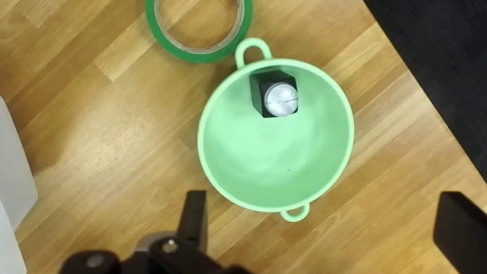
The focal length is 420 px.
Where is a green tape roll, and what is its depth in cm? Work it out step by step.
Position in the image: (178, 48)
Edges: (145, 6), (252, 6)
Size in the image = 252 - 145 = 107 px
Actual size: about 9.8 cm
Distance from the camera = focal length * actual size / size in the image = 420 * 9.8 / 107 = 38.5 cm
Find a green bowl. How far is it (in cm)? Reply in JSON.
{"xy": [272, 159], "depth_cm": 47.3}
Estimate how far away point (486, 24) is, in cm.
126.3
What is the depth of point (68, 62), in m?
0.41
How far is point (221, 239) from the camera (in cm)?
49.6
